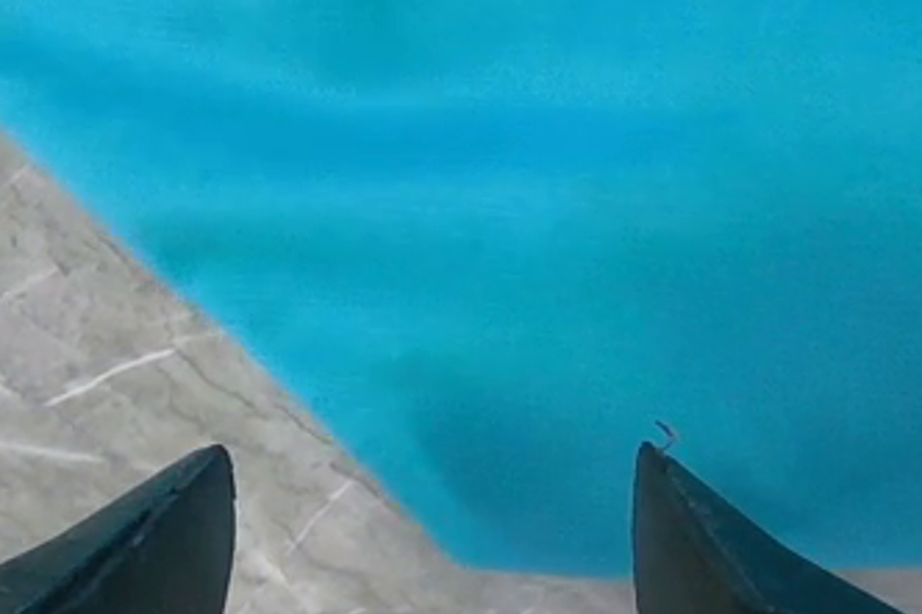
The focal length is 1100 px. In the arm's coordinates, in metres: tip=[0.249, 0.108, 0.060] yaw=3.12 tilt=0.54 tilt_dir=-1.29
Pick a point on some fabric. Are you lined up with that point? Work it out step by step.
Fabric: pixel (812, 76)
Spot straight below the gripper: (489, 348)
Offset right in the picture ≈ 0.051 m
Offset up in the picture ≈ 0.049 m
Picture right, in the arm's axes = (cos(yaw), sin(yaw)) = (cos(3.12), sin(3.12)) = (-1.000, 0.022)
Picture up, in the arm's axes = (-sin(yaw), cos(yaw)) = (-0.022, -1.000)
Move = offset right × picture right + offset up × picture up = 0.051 × (-1.000, 0.022) + 0.049 × (-0.022, -1.000) = (-0.052, -0.048) m
Goal = tip + move = (0.249, 0.108) + (-0.052, -0.048) = (0.197, 0.060) m
Length of the move = √((-0.052)² + (-0.048)²) = 0.071 m
Lined up (within 0.02 m)? 0.071 ≥ 0.02, so no
